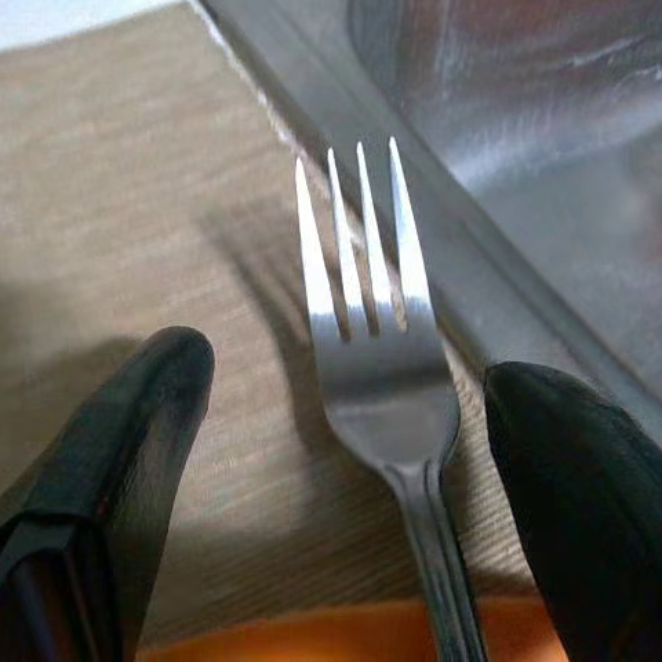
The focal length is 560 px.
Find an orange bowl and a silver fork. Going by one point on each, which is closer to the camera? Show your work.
Orange bowl: at (386, 630), depth ≈ 8.8 cm
Silver fork: at (386, 379), depth ≈ 12.1 cm
Compare the depths: 8.8 < 12.1
Answer: orange bowl
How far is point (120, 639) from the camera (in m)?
0.068
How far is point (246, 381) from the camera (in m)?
0.130
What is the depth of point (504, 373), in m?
0.094
